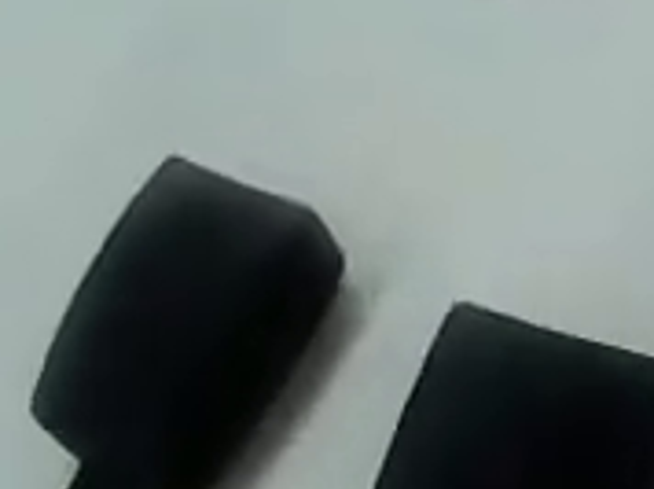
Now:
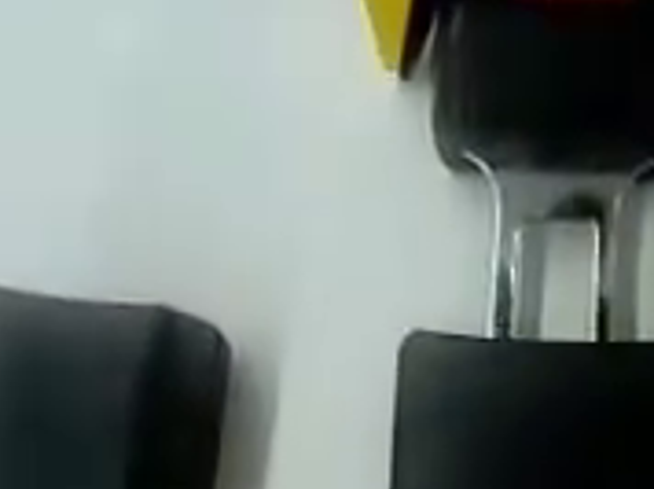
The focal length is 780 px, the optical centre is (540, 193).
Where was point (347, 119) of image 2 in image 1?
[487, 146]
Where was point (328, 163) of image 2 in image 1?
[463, 173]
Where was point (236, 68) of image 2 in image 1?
[416, 88]
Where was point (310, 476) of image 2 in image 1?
[369, 381]
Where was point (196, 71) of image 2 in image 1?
[384, 81]
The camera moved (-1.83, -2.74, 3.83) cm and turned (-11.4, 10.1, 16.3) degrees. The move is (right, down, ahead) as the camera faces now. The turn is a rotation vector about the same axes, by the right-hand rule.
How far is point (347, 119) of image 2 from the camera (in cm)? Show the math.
Same point in image 1: (487, 146)
Lens distortion: small
Without the rotation = (487, 146) rotated by (11.4, -10.1, -16.3) degrees = (308, 23)
Shift in y = 23 - 119 = -96 px
Pixels from centre = 23 - 193 = -170 px
Depth = (focal length · move down - pixels from centre · move ahead) / shift = (780 · (-2.74) - (-170) · 3.83) / (-96) = (-2137.2 - (-651.1)) / (-96) = -1486.1 / (-96) = 15.5 cm
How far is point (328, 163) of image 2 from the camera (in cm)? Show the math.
Same point in image 1: (463, 173)
Lens distortion: small
Without the rotation = (463, 173) rotated by (11.4, -10.1, -16.3) degrees = (293, 57)
Shift in y = 57 - 163 = -106 px
Pixels from centre = 57 - 193 = -136 px
Depth = (focal length · move down - pixels from centre · move ahead) / shift = (780 · (-2.74) - (-136) · 3.83) / (-106) = (-2137.2 - (-520.88)) / (-106) = -1616.32 / (-106) = 15.2 cm
